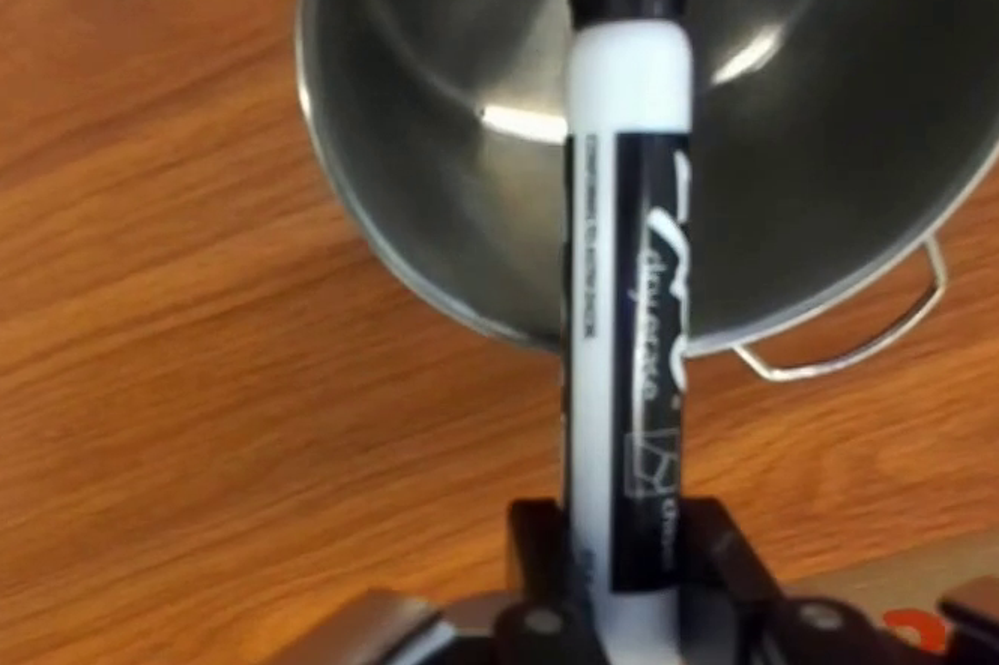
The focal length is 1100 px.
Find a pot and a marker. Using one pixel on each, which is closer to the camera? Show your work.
Pot: pixel (831, 159), depth ≈ 17.7 cm
Marker: pixel (627, 296), depth ≈ 14.9 cm
Depths: 14.9 < 17.7
Closer to the camera: marker
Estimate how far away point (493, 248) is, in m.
0.181
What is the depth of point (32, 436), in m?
0.265
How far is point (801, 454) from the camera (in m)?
0.276
